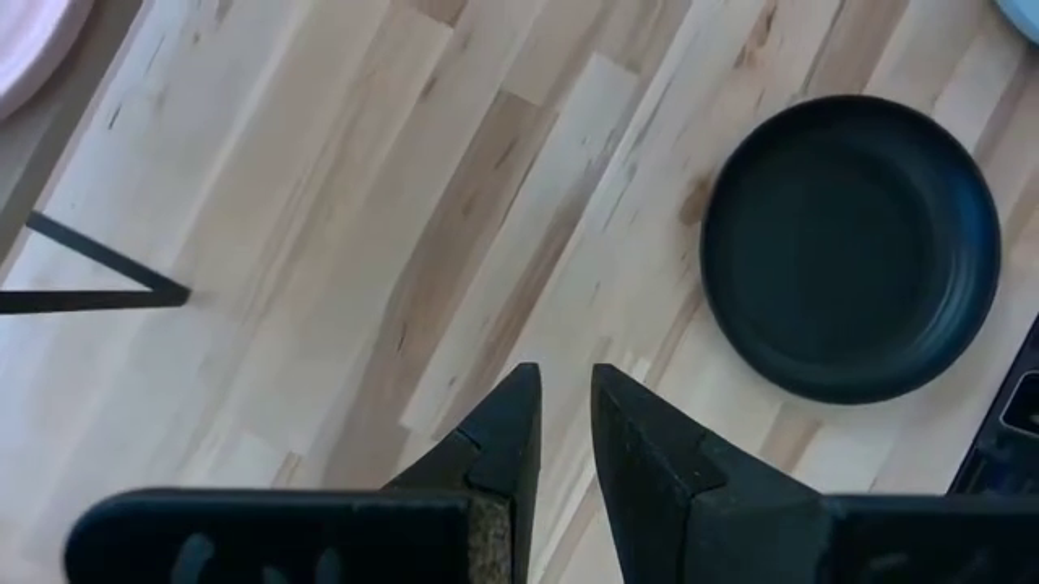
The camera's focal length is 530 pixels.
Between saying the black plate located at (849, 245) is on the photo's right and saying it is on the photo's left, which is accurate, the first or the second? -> the first
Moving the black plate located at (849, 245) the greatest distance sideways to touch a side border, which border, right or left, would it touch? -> left
